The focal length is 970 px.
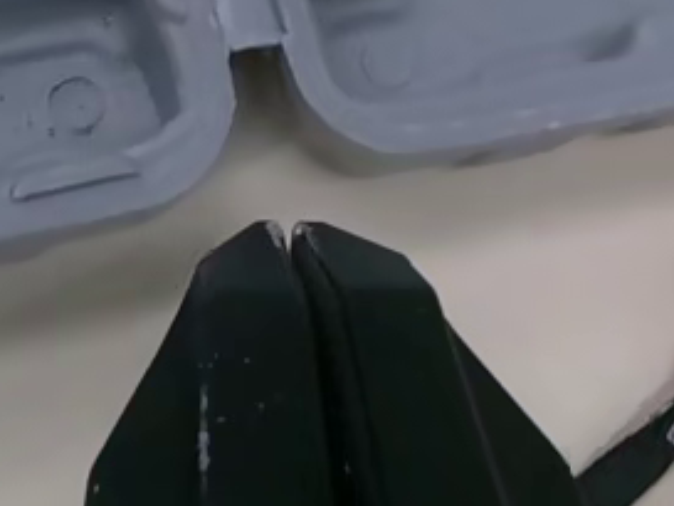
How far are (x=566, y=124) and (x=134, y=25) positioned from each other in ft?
0.198

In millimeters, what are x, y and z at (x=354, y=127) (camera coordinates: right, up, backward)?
(2, 16, -123)

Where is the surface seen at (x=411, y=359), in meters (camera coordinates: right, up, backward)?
(0.005, -0.008, -0.071)

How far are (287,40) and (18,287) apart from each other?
1.91 inches

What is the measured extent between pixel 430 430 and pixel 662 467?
0.087 m

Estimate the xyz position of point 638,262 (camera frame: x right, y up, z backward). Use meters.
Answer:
(0.045, -0.001, -0.155)

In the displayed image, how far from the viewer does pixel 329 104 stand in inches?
4.82

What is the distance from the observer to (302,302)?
7.5 cm

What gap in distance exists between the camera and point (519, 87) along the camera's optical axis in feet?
0.435

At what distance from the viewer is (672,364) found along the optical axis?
0.504ft

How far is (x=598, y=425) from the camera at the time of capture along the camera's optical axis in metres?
0.148

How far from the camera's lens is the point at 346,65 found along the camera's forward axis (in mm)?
140

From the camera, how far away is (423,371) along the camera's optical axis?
0.230 ft

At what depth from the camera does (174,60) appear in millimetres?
120

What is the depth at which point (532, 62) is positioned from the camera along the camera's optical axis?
0.486 feet
